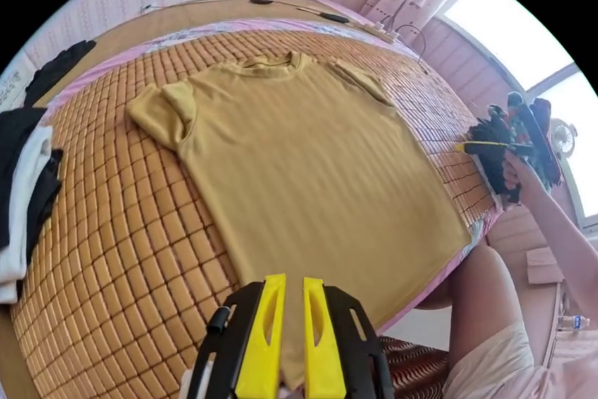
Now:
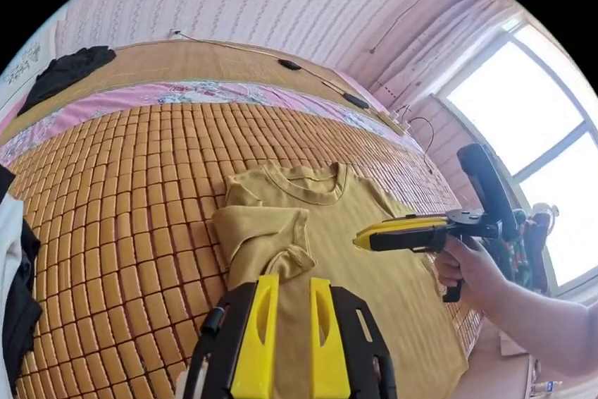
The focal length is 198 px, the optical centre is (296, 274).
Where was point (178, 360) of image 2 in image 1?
[145, 177]
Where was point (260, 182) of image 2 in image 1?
[216, 73]
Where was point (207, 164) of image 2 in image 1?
[179, 75]
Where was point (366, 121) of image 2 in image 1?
[344, 31]
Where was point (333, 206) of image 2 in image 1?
[284, 78]
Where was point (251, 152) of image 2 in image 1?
[214, 60]
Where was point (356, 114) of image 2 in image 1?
[332, 26]
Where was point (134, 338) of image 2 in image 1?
[119, 173]
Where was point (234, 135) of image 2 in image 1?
[201, 55]
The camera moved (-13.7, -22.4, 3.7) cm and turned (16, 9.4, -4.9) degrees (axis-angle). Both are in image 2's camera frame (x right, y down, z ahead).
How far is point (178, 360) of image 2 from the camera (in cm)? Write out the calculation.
Same point in image 1: (145, 177)
Lens distortion: too large to triangulate
Estimated depth ≈ 20.9 cm
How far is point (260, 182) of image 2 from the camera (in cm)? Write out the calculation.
Same point in image 1: (216, 73)
Lens distortion: too large to triangulate
Estimated depth ≈ 36.1 cm
